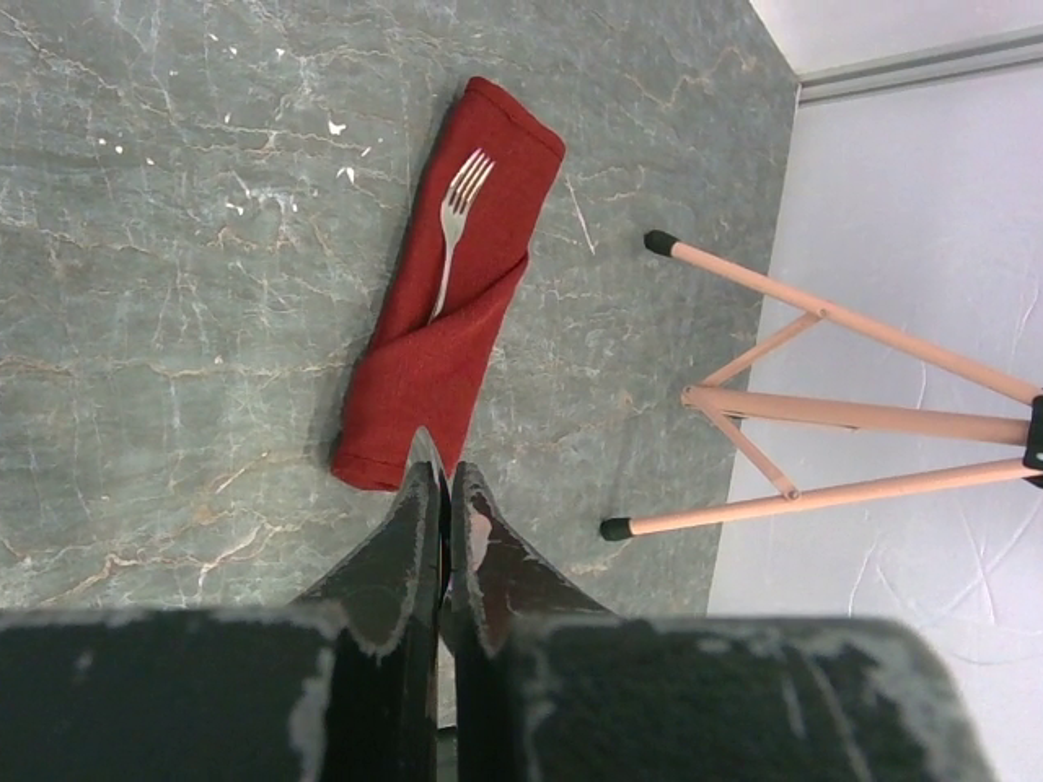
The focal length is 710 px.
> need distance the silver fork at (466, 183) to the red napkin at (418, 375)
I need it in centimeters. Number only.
12.5
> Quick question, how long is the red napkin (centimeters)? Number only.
25.0
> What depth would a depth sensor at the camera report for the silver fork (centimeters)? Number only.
43.3
